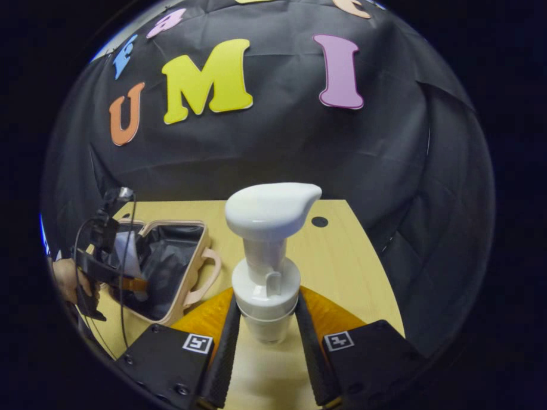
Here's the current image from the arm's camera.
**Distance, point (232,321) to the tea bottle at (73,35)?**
no tea bottle in view

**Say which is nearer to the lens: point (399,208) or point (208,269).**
point (208,269)

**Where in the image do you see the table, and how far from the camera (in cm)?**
(345,270), 46.0cm

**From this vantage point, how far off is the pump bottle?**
about 8.6cm

